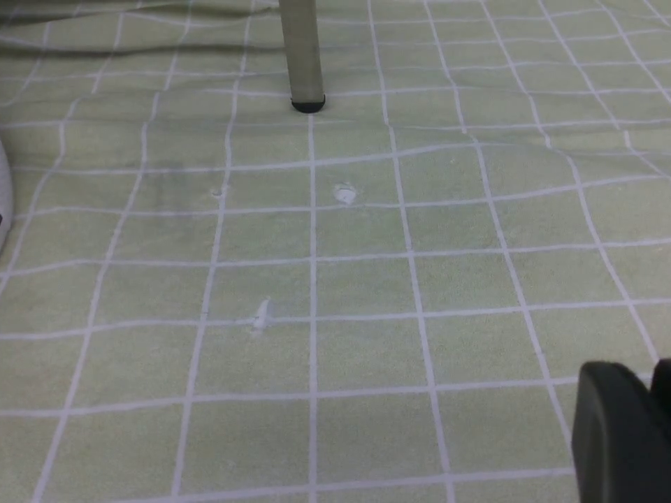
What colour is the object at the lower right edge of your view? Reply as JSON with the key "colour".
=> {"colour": "black"}
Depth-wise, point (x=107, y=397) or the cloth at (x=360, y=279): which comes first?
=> point (x=107, y=397)
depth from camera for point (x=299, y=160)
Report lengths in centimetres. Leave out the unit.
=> 36.2
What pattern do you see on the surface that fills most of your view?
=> It has a grid of thin, pale lines forming squares.
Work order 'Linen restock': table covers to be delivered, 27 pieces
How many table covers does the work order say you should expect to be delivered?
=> The work order lists 27 pieces.
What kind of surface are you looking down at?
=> A pale green, wrinkled cloth
